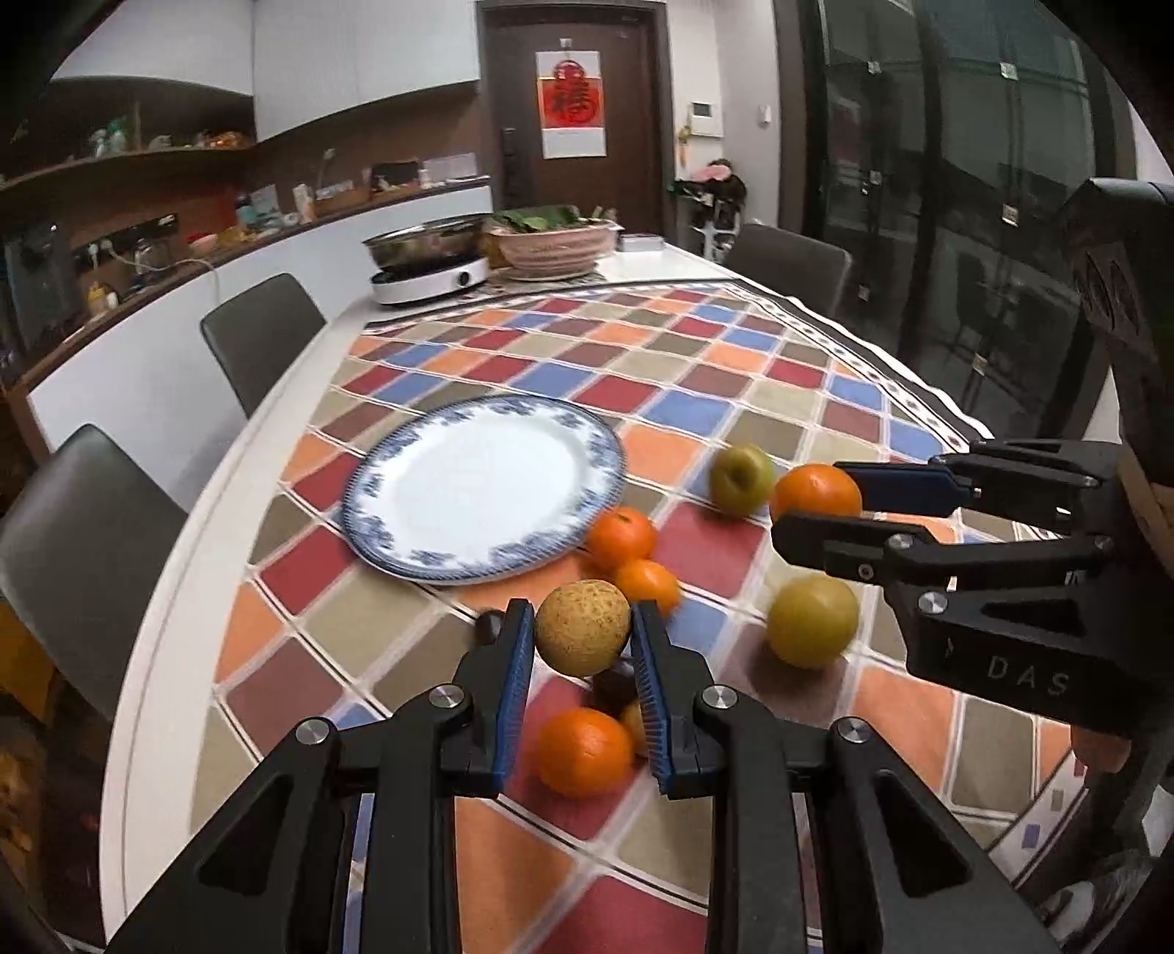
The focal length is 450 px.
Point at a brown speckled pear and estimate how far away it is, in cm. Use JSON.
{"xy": [584, 626], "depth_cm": 10.6}
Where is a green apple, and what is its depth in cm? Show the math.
Position in the image: (742, 478)
Edge pixels: (741, 445), (741, 518)
Size in the image = 518 − 445 = 73 px
Real size ≈ 4.7 cm
Distance from the camera = focal length × real size / size in the image = 450 × 4.7 / 73 = 29.0 cm
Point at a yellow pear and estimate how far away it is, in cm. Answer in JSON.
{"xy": [813, 621], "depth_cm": 18.2}
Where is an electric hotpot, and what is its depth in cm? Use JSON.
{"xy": [430, 268], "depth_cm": 74.4}
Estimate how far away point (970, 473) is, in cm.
12.2
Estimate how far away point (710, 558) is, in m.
0.268
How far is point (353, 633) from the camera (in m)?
0.237
